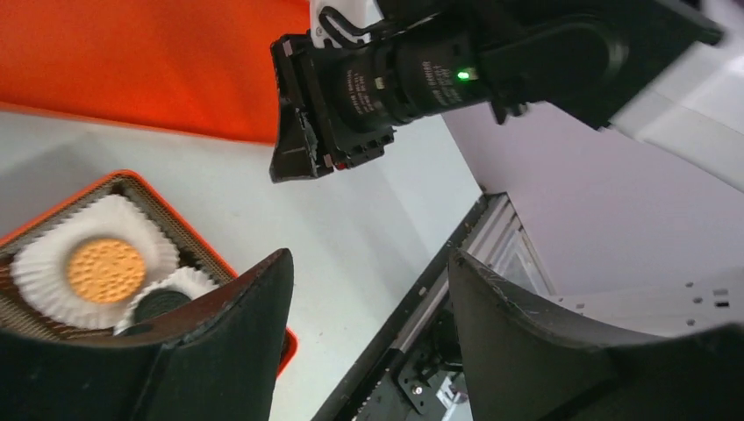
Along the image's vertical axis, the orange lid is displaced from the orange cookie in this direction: up.
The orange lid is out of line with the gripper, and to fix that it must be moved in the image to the right.
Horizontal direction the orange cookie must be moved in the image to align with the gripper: right.
